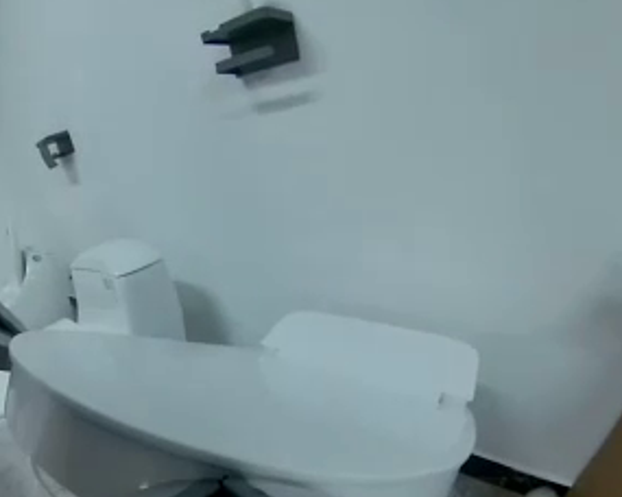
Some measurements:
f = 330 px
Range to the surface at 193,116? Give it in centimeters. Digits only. 86
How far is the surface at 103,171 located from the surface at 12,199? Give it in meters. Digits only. 1.41
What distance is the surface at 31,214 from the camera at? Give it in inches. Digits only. 69
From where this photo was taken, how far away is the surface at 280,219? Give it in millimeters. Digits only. 851
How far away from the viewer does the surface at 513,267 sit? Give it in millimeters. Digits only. 619
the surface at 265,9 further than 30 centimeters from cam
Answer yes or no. yes
